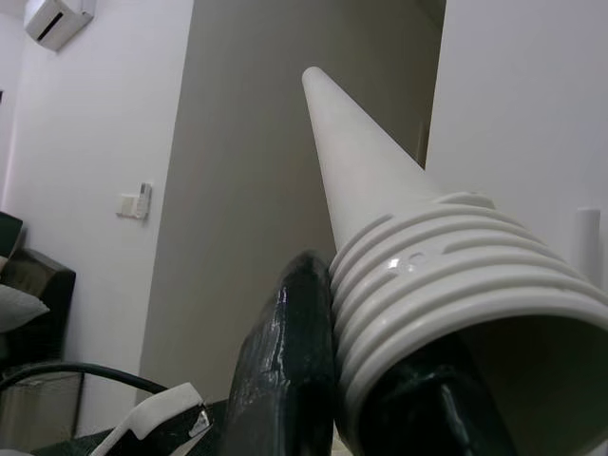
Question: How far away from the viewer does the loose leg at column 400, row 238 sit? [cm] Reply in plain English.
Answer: Roughly 6.6 centimeters.

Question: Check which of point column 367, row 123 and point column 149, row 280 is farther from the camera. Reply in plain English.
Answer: It's point column 149, row 280.

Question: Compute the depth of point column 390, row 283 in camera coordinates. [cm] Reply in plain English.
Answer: I'd say 6.1 centimeters.

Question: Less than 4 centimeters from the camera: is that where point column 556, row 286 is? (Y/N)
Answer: N

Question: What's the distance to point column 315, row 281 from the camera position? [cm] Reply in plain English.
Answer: 6.9 centimeters from the camera.

